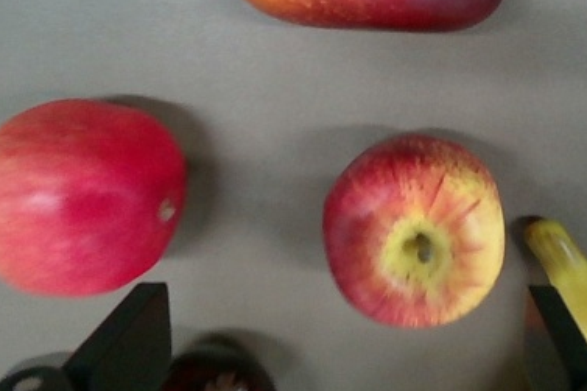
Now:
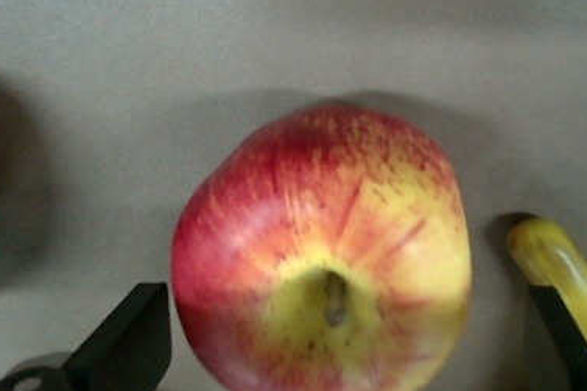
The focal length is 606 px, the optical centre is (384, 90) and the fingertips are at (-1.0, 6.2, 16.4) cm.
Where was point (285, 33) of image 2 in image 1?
[382, 87]
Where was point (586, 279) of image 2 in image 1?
[578, 261]
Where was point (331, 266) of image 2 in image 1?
[423, 227]
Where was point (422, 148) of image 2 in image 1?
[475, 162]
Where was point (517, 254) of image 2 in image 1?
[531, 242]
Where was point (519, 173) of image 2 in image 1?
[533, 188]
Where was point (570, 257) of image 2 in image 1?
[567, 245]
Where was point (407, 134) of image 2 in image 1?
[465, 153]
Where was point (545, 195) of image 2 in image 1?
[550, 203]
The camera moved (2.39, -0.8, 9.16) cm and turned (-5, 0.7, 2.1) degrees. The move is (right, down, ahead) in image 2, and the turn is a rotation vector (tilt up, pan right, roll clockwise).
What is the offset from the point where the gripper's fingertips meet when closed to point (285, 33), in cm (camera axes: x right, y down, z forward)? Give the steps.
Same point in image 1: (382, 87)
Lens distortion: small
Corrected for the turn = (382, 87) rotated by (5, -0.7, -2.1) degrees = (373, 34)
Parallax in x = 373 − 285 = 88 px
Pixels from centre = 373 − 384 = -11 px
Depth = (focal length × move right − pixels from centre × move ahead) ÷ parallax = (606 × 2.39 − (-11) × 9.16) ÷ 88 = (1448.34 − (-100.76)) ÷ 88 = 1549.1 ÷ 88 = 17.6 cm
Right of the camera = (x − centre x) × depth ÷ focal length = (285 − 384) × 17.6 ÷ 606 = -2.9 cm
Down from the camera = (y − centre y) × depth ÷ focal length = (33 − 90) × 17.6 ÷ 606 = -1.7 cm
Offset = (right, down, depth) − fingertips = (-2.9, -1.7, 17.6) − (-1.0, 6.2, 16.4) = (-1.9, -7.9, 1.2) cm
Is that point where the fingertips would close? no
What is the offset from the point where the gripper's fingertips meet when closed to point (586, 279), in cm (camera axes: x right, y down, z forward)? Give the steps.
Same point in image 1: (578, 261)
Lens distortion: small
Corrected for the turn = (578, 261) rotated by (5, -0.7, -2.1) degrees = (571, 198)
Parallax in y = 198 − 279 = -81 px
Pixels from centre = 198 − 90 = 108 px
Depth = (focal length × move down − pixels from centre × move ahead) ÷ parallax = (606 × (-0.8) − 108 × 9.16) ÷ (-81) = (-484.8 − 989.28) ÷ (-81) = -1474.08 ÷ (-81) = 18.2 cm
Right of the camera = (x − centre x) × depth ÷ focal length = (586 − 384) × 18.2 ÷ 606 = 6.1 cm
Down from the camera = (y − centre y) × depth ÷ focal length = (279 − 90) × 18.2 ÷ 606 = 5.7 cm
Offset = (right, down, depth) − fingertips = (6.1, 5.7, 18.2) − (-1.0, 6.2, 16.4) = (7.1, -0.5, 1.8) cm
Is that point where the fingertips would close? no
